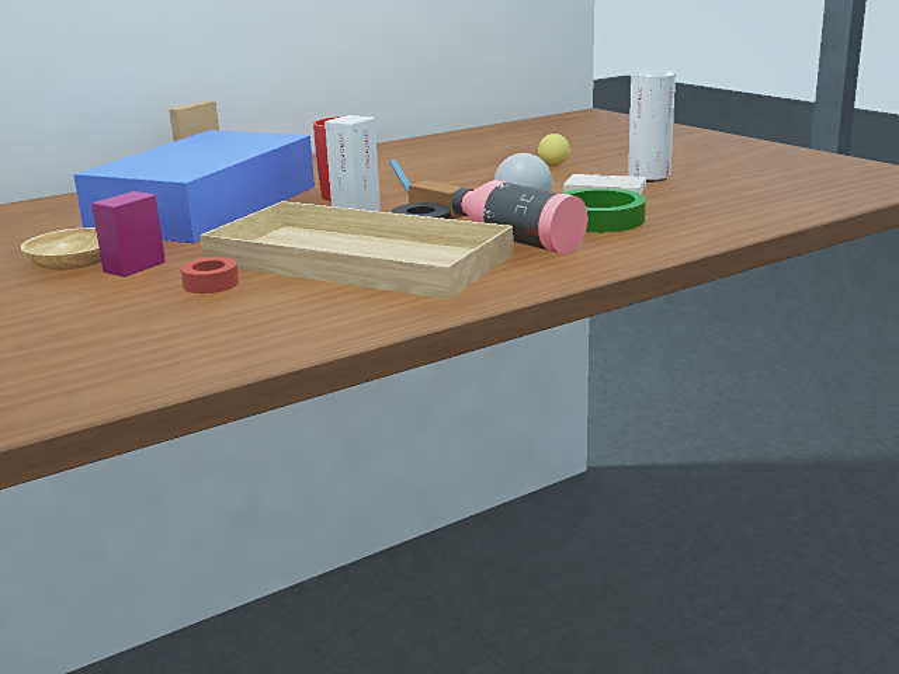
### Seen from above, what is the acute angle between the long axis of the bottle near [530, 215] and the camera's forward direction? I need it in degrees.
44 degrees.

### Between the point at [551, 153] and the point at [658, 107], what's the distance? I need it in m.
0.169 meters.

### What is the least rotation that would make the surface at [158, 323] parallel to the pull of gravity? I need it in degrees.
90 degrees.

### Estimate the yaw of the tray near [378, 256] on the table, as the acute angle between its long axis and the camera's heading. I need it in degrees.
62 degrees.

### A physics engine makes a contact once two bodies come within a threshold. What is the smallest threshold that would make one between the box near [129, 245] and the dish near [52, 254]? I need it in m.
0.012 meters.

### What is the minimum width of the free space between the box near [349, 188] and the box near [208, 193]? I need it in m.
0.099 meters.

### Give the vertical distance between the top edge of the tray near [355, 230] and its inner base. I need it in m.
0.028 meters.

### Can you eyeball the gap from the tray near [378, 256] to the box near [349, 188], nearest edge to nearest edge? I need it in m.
0.042 meters.

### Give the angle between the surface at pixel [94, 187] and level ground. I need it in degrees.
90 degrees.

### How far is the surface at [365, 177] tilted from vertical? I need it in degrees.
0 degrees.

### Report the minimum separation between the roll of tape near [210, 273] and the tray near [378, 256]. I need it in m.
0.023 meters.

